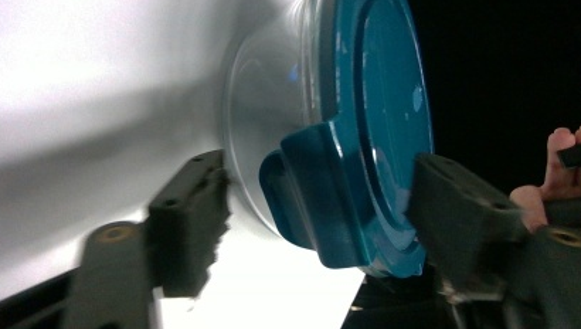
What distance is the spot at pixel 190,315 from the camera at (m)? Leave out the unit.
0.116

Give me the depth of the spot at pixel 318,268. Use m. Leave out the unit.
0.202

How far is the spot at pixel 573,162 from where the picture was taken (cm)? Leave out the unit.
21.8

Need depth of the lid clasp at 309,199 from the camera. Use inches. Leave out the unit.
3.3

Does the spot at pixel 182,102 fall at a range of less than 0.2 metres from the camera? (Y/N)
Y

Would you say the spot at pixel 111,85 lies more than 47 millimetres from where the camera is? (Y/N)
Y

